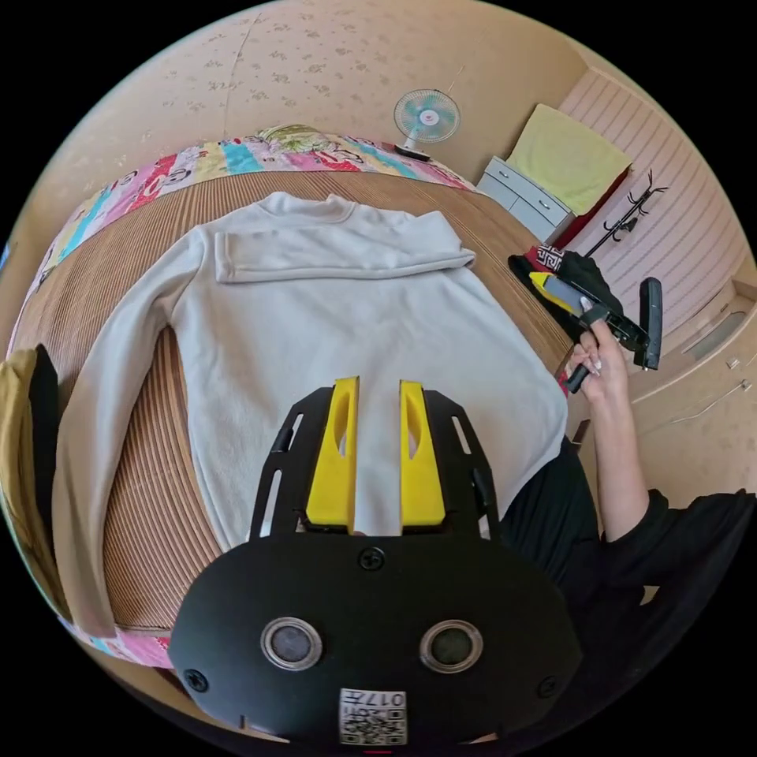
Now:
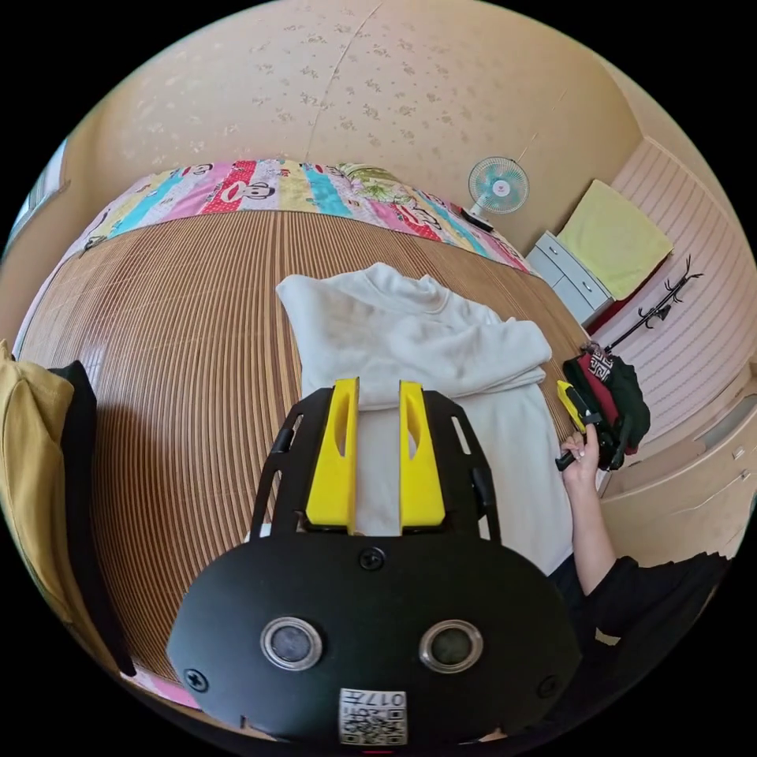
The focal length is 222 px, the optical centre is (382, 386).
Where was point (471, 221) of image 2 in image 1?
[405, 154]
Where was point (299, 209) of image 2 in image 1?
[210, 178]
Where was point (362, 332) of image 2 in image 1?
[245, 246]
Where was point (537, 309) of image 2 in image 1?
[477, 218]
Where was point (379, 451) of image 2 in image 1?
[260, 339]
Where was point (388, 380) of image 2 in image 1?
[265, 274]
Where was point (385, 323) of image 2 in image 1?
[271, 235]
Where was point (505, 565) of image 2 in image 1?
on the gripper
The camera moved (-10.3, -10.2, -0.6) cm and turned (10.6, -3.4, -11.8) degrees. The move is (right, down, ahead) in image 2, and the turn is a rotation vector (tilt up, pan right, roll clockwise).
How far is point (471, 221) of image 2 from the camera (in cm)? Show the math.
Same point in image 1: (405, 154)
Lens distortion: too large to triangulate
Estimated depth ≈ 104.7 cm
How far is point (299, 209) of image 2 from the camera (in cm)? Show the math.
Same point in image 1: (210, 178)
Lens distortion: too large to triangulate
Estimated depth ≈ 45.5 cm
